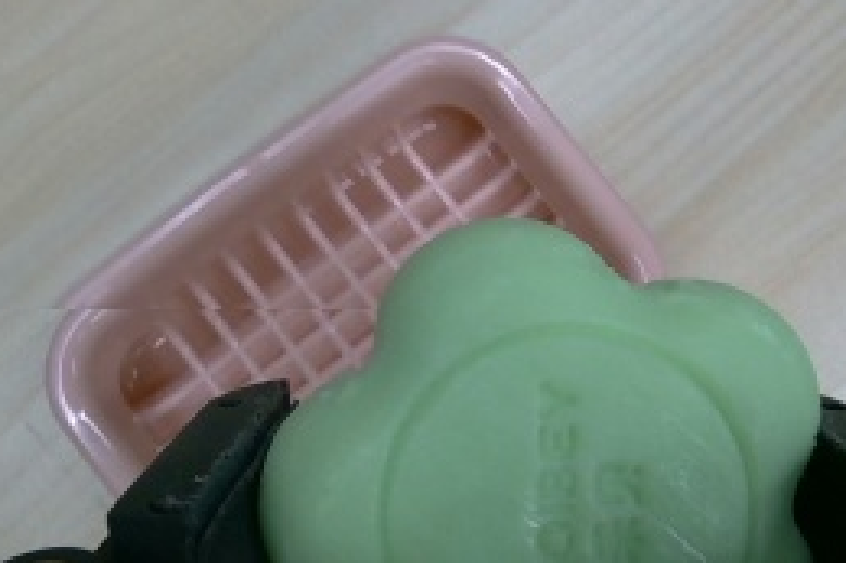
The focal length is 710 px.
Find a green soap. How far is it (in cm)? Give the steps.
Location: (528, 483)
Edge pixels: (261, 496), (789, 496)
Apparent span = 789 − 261 = 528 px
Physical span ≈ 5.7 cm
Depth = focal length × physical span / apparent span = 710 × 5.7 / 528 = 7.7 cm
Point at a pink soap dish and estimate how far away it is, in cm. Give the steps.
Location: (232, 304)
Edge pixels: (50, 356), (575, 144)
Apparent span = √((575 − 50)² + (356 − 144)²) = 566 px
Physical span ≈ 12.1 cm
Depth = focal length × physical span / apparent span = 710 × 12.1 / 566 = 15.2 cm
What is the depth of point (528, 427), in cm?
7.0
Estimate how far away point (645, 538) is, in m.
0.071
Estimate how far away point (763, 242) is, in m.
0.186
